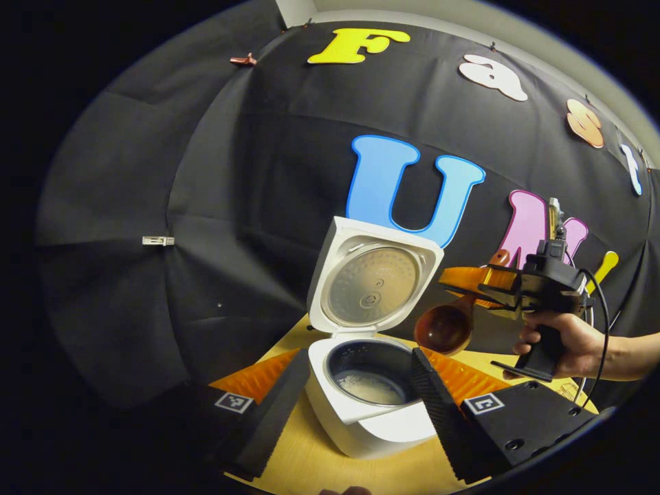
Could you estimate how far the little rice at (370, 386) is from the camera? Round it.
16 inches
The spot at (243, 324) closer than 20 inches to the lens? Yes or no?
no
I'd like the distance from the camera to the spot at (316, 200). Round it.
22 inches
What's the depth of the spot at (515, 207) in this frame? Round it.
16 inches
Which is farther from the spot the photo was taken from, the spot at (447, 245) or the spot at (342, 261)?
the spot at (447, 245)
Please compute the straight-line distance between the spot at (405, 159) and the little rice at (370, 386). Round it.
24 inches
